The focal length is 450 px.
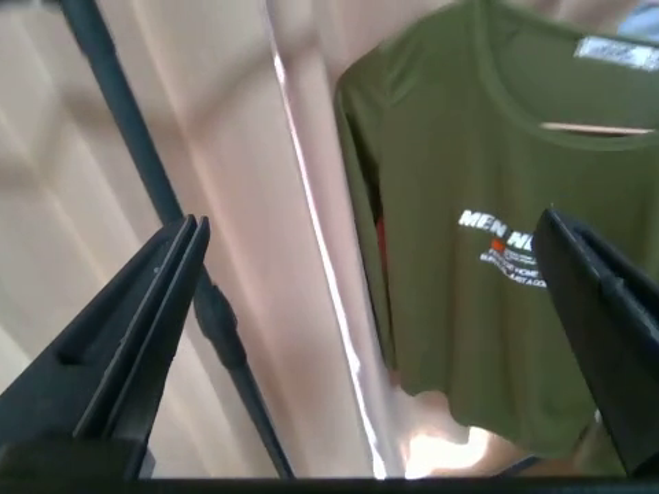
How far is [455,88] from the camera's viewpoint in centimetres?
44.9

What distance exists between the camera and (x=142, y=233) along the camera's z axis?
0.525 m

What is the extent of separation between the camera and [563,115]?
1.311 ft

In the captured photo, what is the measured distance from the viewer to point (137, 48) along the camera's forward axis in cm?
47.5

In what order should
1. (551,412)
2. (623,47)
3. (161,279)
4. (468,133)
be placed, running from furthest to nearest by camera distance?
(551,412), (468,133), (623,47), (161,279)

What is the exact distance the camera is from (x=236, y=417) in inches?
29.55

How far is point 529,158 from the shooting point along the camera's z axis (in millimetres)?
433

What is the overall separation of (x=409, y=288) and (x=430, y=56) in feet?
1.059

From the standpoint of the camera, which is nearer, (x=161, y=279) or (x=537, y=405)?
(x=161, y=279)

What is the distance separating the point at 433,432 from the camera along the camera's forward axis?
1044mm

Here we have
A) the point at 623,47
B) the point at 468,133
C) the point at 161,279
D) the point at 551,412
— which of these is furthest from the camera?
the point at 551,412

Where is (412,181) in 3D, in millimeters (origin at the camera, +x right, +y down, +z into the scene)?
(100, -80, 547)

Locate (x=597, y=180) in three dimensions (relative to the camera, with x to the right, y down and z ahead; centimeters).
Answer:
(24.2, -6.0, 39.9)

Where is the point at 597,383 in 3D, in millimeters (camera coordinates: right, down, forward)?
(74, 38, 122)

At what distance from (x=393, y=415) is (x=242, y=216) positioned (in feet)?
1.794

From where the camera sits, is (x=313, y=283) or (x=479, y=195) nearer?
(x=479, y=195)

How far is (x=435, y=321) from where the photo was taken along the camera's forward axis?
2.172ft

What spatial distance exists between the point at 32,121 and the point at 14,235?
0.130 metres

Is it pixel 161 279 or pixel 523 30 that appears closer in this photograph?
pixel 161 279

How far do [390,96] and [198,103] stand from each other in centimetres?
22.0

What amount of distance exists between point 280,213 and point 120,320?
48.1cm

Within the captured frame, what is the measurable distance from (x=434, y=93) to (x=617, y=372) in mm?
406

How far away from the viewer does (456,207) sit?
20.66 inches
